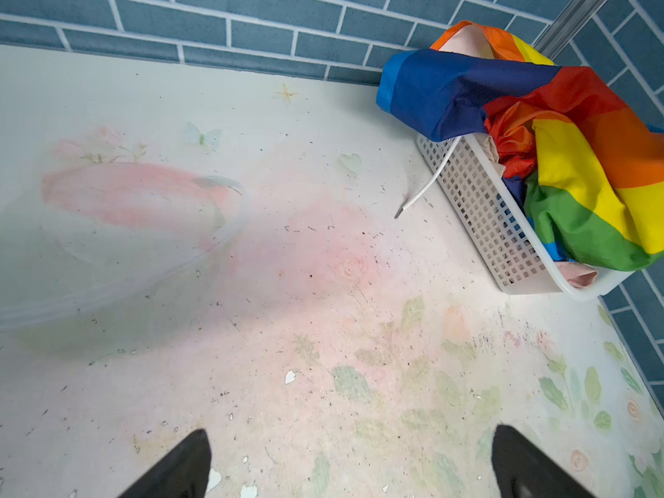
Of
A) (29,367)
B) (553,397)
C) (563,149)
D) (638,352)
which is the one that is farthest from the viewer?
(638,352)

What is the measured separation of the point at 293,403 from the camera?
0.911 feet

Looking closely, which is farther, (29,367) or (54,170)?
(54,170)

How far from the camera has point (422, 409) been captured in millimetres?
310

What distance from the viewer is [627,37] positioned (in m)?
0.473

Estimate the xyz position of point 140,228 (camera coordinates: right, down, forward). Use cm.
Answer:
(-19.2, -1.8, 30.8)

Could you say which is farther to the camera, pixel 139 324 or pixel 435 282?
pixel 435 282

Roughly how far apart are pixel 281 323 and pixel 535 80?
36.3cm

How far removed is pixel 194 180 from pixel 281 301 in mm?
164

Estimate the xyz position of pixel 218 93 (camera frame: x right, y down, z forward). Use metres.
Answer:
(-0.149, -0.190, 0.410)

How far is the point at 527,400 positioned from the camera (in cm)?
35.4

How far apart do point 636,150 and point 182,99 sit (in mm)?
515

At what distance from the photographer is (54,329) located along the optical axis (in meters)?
0.255

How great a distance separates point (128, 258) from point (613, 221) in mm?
498

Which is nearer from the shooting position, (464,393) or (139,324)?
(139,324)

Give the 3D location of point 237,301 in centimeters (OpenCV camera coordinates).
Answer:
(-9.7, 5.2, 30.5)

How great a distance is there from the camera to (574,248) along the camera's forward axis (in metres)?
0.310

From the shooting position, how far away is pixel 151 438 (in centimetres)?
23.9

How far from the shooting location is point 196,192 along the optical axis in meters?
0.342

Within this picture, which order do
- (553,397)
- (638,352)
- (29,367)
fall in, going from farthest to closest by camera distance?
(638,352) > (553,397) > (29,367)

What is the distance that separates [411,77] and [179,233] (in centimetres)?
30.3

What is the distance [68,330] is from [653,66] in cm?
83.3

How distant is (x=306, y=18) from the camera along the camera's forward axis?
0.436 m
